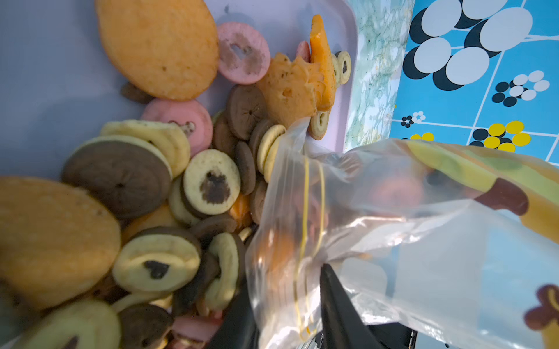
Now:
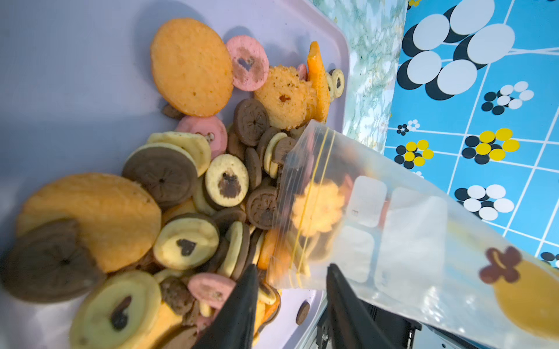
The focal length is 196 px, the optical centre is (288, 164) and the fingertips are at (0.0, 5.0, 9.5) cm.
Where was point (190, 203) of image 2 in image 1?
[164, 210]
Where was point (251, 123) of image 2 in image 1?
[246, 113]
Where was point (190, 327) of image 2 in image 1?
out of view
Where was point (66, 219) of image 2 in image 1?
out of view
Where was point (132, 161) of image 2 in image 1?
[76, 161]
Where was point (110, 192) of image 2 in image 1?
[41, 203]
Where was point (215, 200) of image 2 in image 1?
[197, 206]
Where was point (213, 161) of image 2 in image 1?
[194, 157]
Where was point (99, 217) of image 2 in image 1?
[25, 238]
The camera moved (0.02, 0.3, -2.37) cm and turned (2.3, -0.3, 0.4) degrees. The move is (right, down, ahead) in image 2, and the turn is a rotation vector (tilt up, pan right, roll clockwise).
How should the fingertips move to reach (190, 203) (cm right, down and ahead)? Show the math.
In image 1: (164, 210)
Lens distortion: small
Without the rotation = (164, 210) rotated by (-2.3, 0.3, -0.4) degrees = (165, 219)
Disparity in x = 165 - 190 = -25 px
Pixels from centre = 165 - 288 = -123 px
Depth = (focal length * move right - pixels from centre * move ahead) / disparity = (196 * 0.02 - (-123) * (-2.37)) / (-25) = (3.92 - 291.51) / (-25) = -287.59 / (-25) = 11.5 cm
Right of the camera = (x - centre x) * depth / focal length = (190 - 288) * 11.5 / 196 = -5.8 cm
Down from the camera = (y - centre y) * depth / focal length = (203 - 164) * 11.5 / 196 = 2.3 cm
From the fingertips = (right, down, depth) - fingertips = (-5.8, 2.3, 11.5) - (0.0, 5.0, 9.5) = (-5.8, -2.7, 2.0) cm
Between the fingers? no
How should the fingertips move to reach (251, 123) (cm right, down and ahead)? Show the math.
In image 1: (246, 113)
Lens distortion: small
Without the rotation = (246, 113) rotated by (-2.3, 0.3, -0.4) degrees = (247, 122)
Disparity in x = 247 - 251 = -4 px, too small to triangulate
Depth by eye: about 13.6 cm
Right of the camera: about -2.5 cm
Down from the camera: about -2.6 cm
From the fingertips = (right, down, depth) - fingertips = (-2.5, -2.6, 13.6) - (0.0, 5.0, 9.5) = (-2.5, -7.6, 4.1) cm
Between the fingers? no
